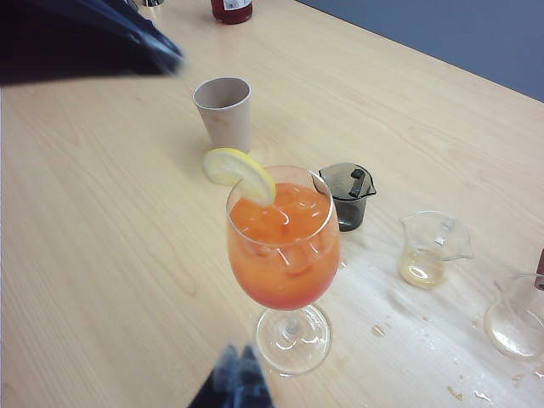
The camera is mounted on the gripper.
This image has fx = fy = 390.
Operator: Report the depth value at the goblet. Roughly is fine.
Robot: About 221 mm.
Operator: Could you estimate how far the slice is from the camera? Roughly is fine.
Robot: Depth: 235 mm.
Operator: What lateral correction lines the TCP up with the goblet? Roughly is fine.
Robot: Approximately 11 mm to the right.
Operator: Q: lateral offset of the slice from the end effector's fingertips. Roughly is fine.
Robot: Looks like 17 mm to the left.
